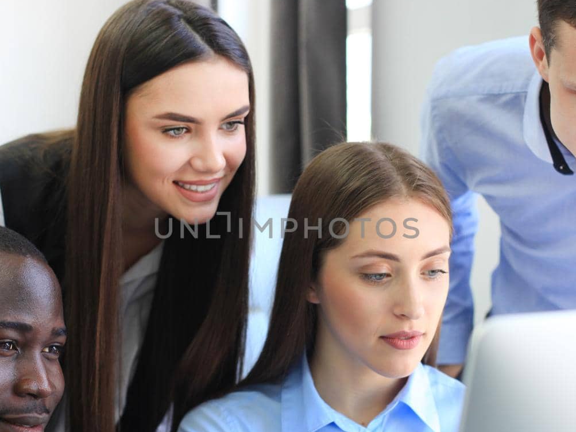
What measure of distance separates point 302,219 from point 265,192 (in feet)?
6.95

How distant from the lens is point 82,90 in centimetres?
131

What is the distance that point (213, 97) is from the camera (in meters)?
1.25

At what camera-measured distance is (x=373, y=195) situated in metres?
1.18

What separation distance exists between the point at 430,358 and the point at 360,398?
0.19m

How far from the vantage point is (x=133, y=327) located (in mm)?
1478

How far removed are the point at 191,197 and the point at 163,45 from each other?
22 centimetres

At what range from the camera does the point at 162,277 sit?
1.43m

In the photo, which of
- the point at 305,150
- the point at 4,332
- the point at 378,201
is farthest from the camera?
the point at 305,150

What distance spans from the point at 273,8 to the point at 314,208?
1919 mm

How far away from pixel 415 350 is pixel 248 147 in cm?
43

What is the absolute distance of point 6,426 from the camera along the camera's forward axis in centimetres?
98

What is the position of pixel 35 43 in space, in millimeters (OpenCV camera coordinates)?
(-1005, -684, 3500)

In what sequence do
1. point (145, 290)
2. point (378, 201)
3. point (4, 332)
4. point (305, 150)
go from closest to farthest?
point (4, 332) → point (378, 201) → point (145, 290) → point (305, 150)

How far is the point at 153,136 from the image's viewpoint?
1251mm

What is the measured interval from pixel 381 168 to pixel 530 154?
32cm

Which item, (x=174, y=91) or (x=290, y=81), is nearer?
(x=174, y=91)

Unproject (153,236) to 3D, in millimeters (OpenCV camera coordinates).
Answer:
(-225, 34, 1467)

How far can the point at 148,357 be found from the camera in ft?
4.73

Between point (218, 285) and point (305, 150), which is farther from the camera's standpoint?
point (305, 150)

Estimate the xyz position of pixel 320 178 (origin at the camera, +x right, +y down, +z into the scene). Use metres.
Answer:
(0.05, -0.05, 1.23)

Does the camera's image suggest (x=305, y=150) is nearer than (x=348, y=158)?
No

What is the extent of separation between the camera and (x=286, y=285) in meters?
1.24
